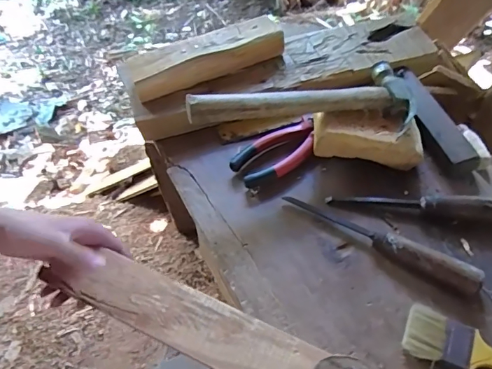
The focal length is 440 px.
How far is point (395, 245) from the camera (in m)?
0.486
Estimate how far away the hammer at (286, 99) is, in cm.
54.6
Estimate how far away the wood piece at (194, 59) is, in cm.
61.1
